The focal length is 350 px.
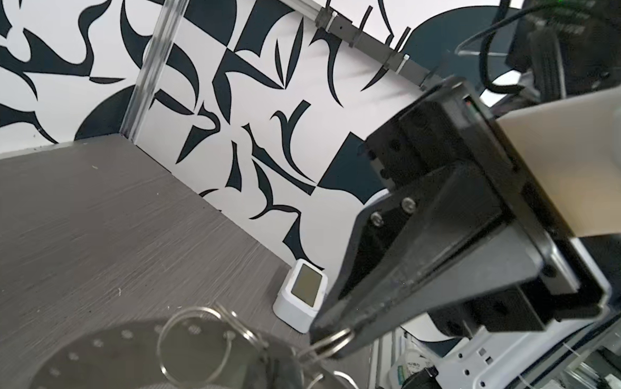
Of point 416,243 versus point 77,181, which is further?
point 77,181

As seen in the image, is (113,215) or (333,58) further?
(333,58)

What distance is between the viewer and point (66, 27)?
55.9 cm

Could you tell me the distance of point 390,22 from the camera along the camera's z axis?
27.06 inches

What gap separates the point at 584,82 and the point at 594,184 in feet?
0.245

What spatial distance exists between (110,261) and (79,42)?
392 millimetres

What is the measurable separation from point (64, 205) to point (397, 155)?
1.914 ft

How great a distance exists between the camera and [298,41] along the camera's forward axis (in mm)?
734

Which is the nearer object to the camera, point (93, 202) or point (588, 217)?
point (588, 217)

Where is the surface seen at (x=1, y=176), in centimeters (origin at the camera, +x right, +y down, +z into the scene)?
(-49.5, -2.6, 50.9)

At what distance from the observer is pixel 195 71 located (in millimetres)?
799

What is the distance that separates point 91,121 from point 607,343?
3.626ft

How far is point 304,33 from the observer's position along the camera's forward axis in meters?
0.728

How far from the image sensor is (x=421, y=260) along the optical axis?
0.425 ft

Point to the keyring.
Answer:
[194, 349]

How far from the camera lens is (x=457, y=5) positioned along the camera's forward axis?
2.162 ft

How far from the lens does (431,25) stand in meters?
0.675

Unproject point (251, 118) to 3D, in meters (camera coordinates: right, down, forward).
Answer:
(-0.138, -0.165, 0.796)
